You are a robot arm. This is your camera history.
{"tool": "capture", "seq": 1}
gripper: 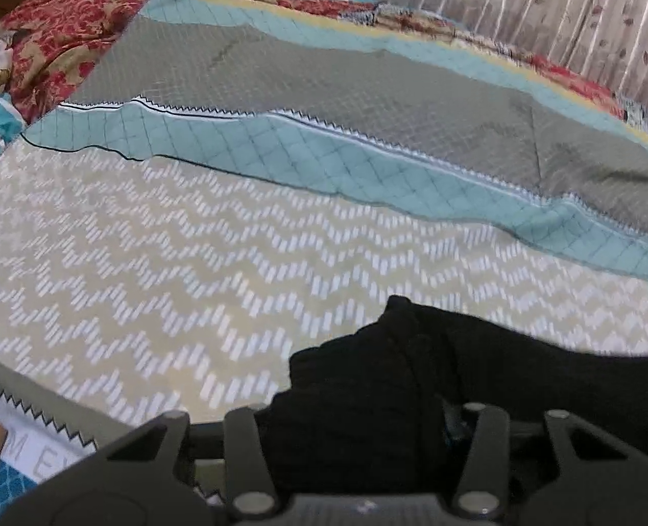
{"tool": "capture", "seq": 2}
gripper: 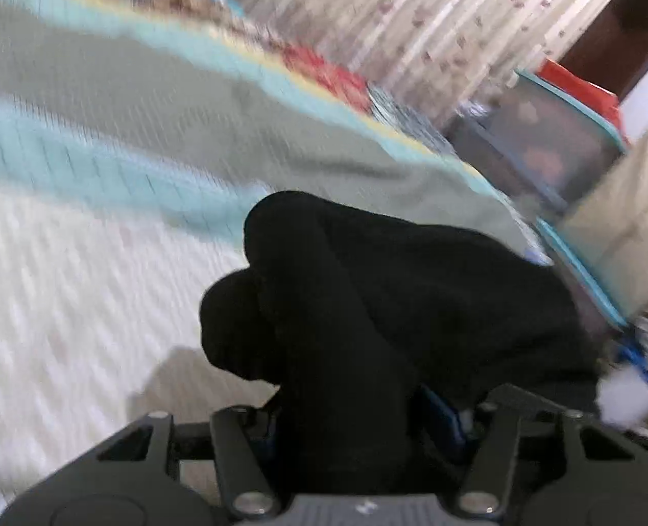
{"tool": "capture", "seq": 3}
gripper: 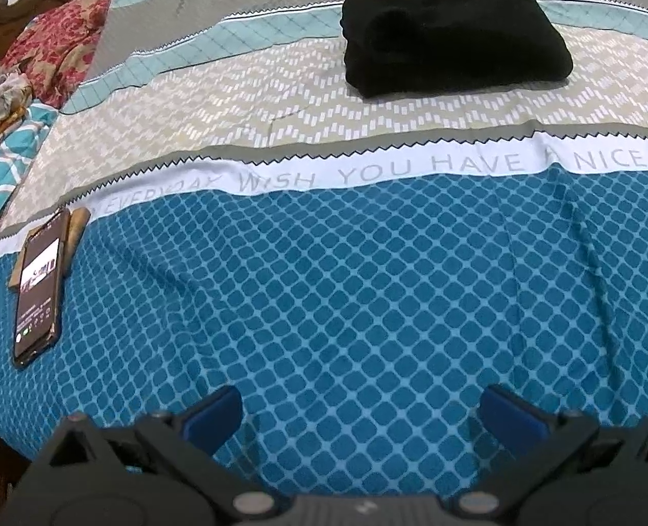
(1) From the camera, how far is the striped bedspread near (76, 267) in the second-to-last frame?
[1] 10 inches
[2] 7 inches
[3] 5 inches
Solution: 1
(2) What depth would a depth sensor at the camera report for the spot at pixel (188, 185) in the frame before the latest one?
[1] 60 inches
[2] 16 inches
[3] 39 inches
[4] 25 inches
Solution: 2
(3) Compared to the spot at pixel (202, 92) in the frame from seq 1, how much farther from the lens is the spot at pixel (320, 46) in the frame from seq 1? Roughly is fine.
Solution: 3 inches
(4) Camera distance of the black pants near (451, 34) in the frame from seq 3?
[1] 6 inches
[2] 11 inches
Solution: 2
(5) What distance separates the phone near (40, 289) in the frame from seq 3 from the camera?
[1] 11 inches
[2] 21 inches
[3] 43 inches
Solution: 1
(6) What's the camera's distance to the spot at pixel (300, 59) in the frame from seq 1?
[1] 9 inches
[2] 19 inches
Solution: 2
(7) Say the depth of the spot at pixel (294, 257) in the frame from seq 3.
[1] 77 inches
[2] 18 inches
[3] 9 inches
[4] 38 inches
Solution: 3
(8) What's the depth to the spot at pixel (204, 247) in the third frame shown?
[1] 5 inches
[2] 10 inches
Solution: 2
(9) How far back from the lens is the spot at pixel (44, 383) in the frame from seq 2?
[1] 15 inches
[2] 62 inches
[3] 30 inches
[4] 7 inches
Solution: 4
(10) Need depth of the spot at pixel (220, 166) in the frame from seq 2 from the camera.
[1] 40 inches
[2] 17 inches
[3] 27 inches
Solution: 2
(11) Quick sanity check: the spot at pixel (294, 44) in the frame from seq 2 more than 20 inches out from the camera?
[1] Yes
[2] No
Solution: 1
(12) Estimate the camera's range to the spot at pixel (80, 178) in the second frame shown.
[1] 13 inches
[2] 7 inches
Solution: 1
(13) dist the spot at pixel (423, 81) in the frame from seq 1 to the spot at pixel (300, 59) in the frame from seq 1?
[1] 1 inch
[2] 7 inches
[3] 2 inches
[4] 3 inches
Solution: 2
